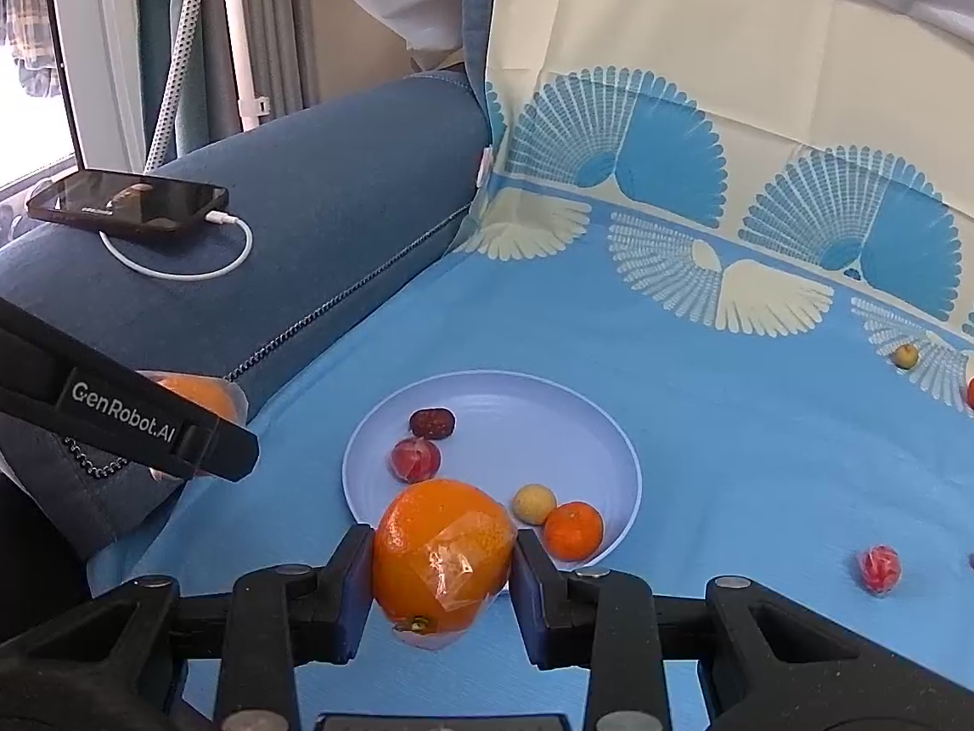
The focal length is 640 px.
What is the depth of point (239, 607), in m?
0.084
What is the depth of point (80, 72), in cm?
92.5
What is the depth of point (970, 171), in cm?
48.5
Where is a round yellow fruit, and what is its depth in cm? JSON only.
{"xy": [532, 505], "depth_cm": 39.9}
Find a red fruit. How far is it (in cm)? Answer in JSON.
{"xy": [413, 459], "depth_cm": 42.5}
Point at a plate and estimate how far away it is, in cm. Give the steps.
Position in the image: (522, 427)
Edges: (353, 432), (641, 484)
Apparent span = √((641 - 353)² + (484 - 432)²) = 293 px
Physical span ≈ 20.2 cm
Depth = focal length × physical span / apparent span = 640 × 20.2 / 293 = 44.1 cm
